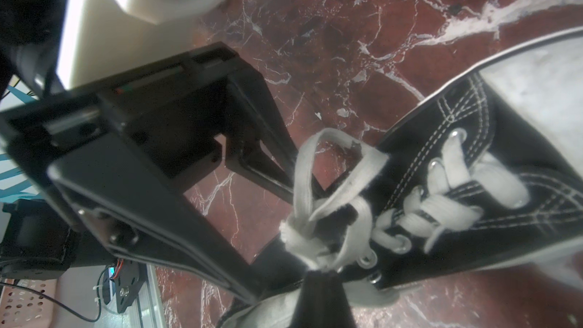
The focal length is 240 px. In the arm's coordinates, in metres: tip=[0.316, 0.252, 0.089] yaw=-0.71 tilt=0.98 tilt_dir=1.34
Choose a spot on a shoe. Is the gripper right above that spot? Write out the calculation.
Shoe: at (527, 162)
Where the gripper would land: (359, 274)
Gap right in the image ≈ 0.075 m
Gap up in the image ≈ 0.043 m
Image right, in the arm's axes = (cos(yaw), sin(yaw)) = (cos(-0.71), sin(-0.71)) = (0.758, -0.652)
Image up, in the arm's axes = (-sin(yaw), cos(yaw)) = (0.652, 0.758)
Move = gap right × image right + gap up × image up = 0.075 × (0.758, -0.652) + 0.043 × (0.652, 0.758) = (0.085, -0.016) m
New position = tip + move = (0.316, 0.252) + (0.085, -0.016) = (0.401, 0.236) m
Length of the move = √(0.085² + (-0.016)²) = 0.086 m
Lined up (within 0.02 m)? 0.086 ≥ 0.02, so no
